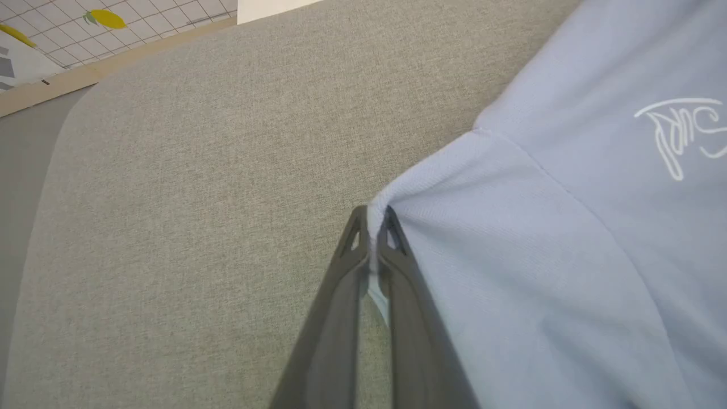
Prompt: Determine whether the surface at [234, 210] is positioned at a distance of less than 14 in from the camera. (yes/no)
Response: yes

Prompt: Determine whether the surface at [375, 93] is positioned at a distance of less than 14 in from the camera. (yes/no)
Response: yes

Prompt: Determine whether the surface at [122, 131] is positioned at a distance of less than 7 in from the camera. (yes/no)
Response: no

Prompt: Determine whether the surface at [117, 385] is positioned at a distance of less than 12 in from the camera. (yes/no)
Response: yes

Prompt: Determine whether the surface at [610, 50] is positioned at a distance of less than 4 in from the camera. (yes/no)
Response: no

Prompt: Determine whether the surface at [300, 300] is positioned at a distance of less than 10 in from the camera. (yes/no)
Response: yes

